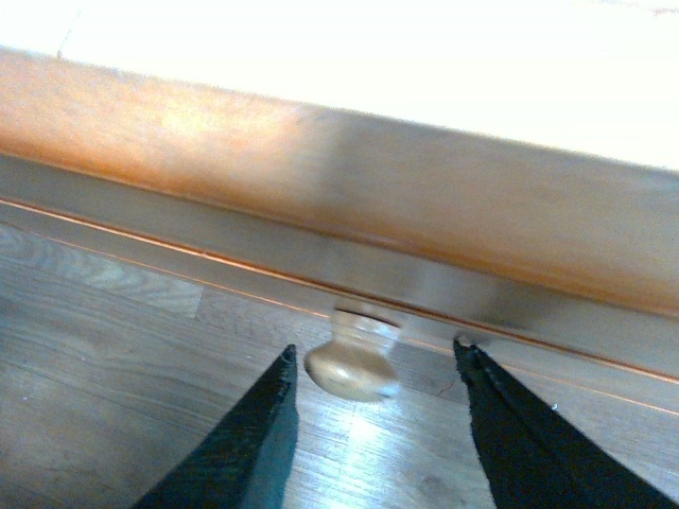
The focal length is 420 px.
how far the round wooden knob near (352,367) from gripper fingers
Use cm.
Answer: Measured at the fingertips, my distance to the round wooden knob near (352,367) is 0.6 cm.
